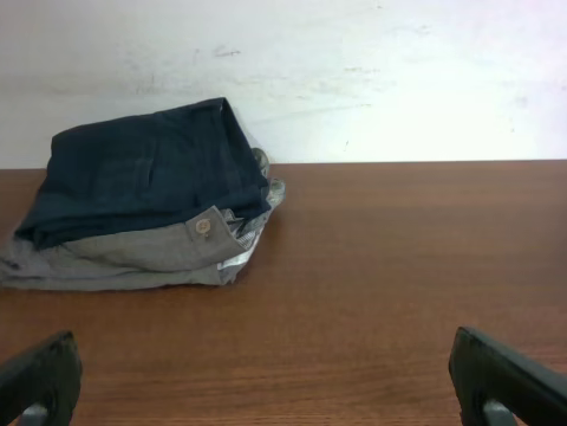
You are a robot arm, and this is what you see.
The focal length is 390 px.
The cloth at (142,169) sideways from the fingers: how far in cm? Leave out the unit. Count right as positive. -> -14.5
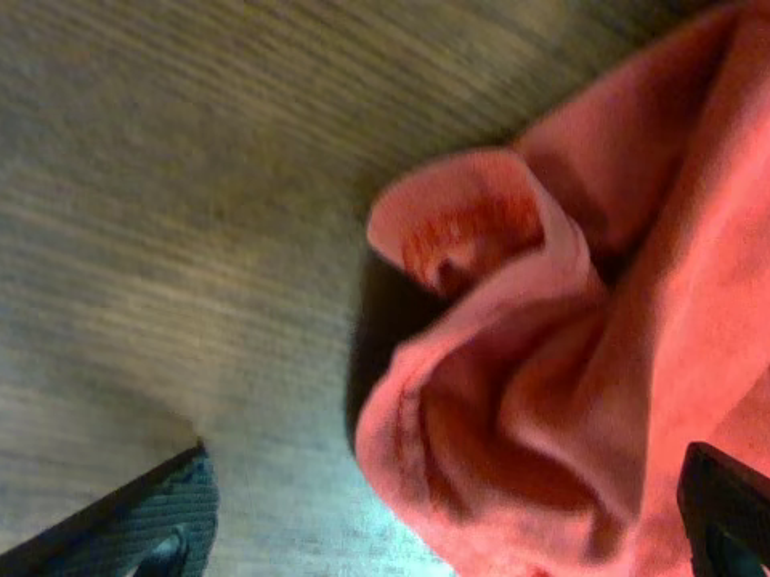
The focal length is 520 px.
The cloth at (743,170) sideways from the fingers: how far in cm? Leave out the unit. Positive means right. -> 5.3
